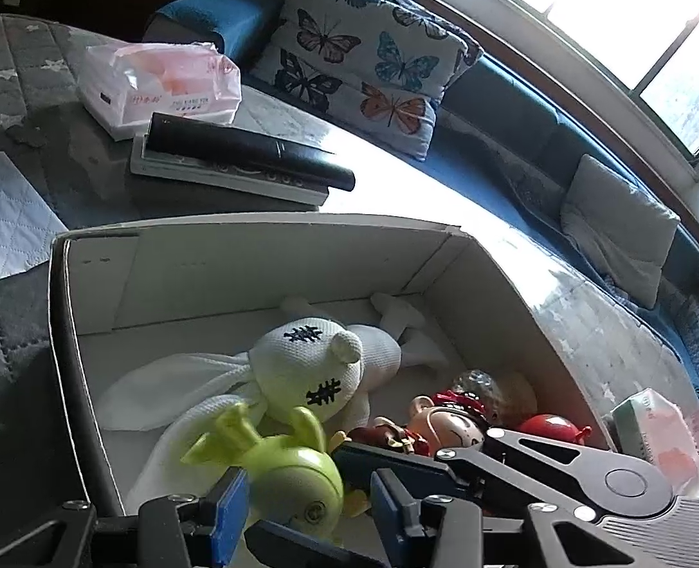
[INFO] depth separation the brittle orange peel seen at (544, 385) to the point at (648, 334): not in view
[INFO] white knitted bunny pixel: (309, 361)
[INFO] the pink tissue pack seen at (161, 85) observed depth: 12.6 inches
[INFO] pixel of the lime-green toy: (303, 477)
[INFO] spatial distance the point at (440, 348) to the white cardboard box seen at (245, 252): 6.9 inches
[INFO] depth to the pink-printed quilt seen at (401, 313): not in the image
